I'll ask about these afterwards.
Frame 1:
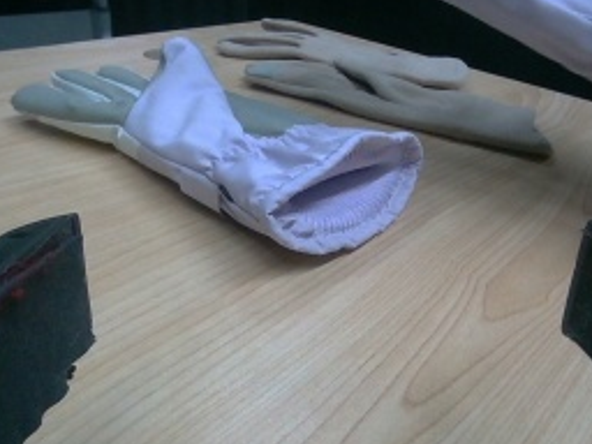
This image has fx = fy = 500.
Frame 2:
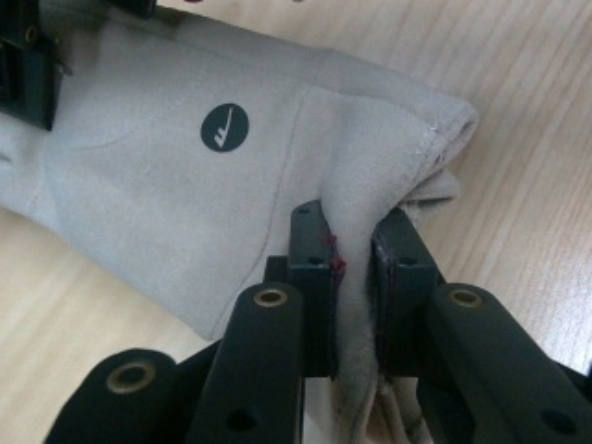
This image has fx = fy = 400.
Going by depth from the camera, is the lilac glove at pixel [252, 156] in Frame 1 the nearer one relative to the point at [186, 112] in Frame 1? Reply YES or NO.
YES.
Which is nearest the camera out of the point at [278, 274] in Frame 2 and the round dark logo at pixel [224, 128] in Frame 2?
point at [278, 274] in Frame 2
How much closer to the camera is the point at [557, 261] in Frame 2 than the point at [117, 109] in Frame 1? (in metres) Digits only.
0.16
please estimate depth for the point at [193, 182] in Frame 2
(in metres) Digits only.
0.14
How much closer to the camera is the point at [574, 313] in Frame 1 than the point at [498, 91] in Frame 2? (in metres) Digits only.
0.06
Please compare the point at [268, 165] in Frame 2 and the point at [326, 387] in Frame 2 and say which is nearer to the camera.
point at [326, 387] in Frame 2
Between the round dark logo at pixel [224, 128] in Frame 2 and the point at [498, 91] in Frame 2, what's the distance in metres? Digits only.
0.10
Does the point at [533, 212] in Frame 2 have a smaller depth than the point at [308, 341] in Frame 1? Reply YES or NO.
YES.
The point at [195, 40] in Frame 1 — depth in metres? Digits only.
0.55
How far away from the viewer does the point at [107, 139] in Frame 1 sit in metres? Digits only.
0.29
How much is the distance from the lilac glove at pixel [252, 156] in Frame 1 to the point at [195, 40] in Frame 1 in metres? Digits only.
0.38
